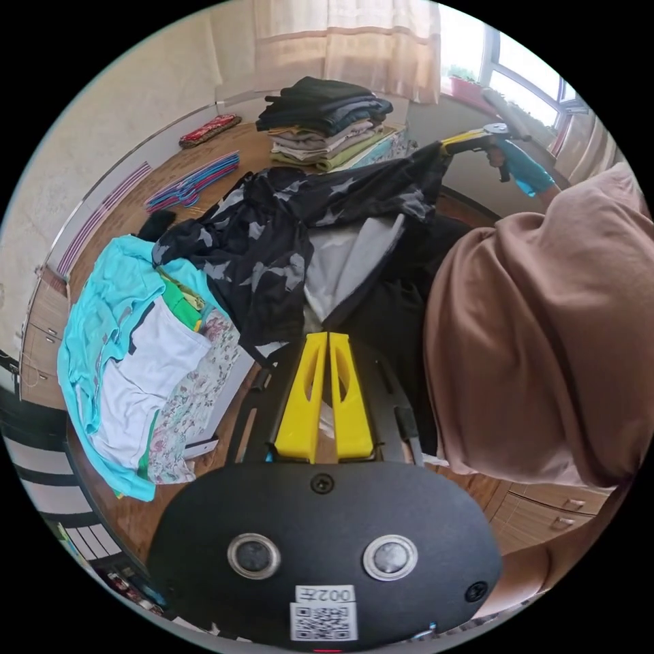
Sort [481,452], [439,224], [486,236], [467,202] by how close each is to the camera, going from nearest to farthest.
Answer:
[481,452], [486,236], [439,224], [467,202]

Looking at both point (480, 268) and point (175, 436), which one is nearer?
point (480, 268)

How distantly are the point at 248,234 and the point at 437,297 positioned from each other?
0.45 m

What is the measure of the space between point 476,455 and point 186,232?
72.2 centimetres

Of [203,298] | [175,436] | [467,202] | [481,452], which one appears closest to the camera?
[481,452]

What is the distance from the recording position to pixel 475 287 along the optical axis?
7.63 inches

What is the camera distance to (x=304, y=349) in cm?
10.6

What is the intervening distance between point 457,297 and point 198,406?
73.5 centimetres

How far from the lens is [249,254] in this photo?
39.9 centimetres

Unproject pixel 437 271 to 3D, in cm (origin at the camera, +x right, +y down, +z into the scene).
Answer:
(16.9, -9.6, 26.5)

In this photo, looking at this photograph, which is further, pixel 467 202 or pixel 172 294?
pixel 467 202

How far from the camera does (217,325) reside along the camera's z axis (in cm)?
48.5

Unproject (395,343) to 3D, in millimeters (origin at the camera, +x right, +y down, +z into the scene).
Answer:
(87, 13, 243)

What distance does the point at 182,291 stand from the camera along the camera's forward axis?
0.36 metres

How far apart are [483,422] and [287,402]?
211 mm

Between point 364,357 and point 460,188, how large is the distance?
209.3cm

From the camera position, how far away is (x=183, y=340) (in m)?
0.35

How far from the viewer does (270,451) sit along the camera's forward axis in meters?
0.06

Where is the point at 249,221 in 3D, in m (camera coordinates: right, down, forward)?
(-0.218, -0.305, 0.448)

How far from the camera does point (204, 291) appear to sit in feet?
1.19

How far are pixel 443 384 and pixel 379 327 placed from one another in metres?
0.11

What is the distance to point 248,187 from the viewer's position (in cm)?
50.1

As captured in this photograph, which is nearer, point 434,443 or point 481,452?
point 481,452
